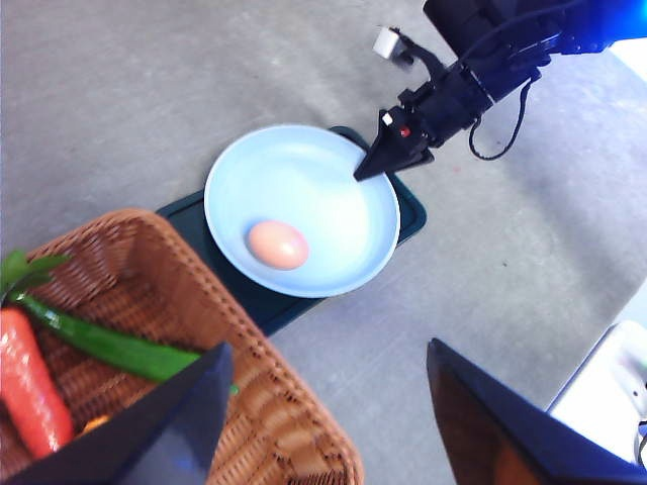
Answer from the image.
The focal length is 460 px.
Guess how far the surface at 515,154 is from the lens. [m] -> 0.634 metres
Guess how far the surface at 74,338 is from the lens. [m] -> 0.353 metres
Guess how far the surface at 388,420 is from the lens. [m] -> 0.419 metres
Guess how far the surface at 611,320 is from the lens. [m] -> 0.538 metres
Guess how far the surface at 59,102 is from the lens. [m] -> 0.493 metres
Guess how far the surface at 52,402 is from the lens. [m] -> 0.325 metres
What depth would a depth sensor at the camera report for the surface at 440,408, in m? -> 0.112 metres
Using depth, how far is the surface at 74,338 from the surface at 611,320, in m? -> 0.552 metres
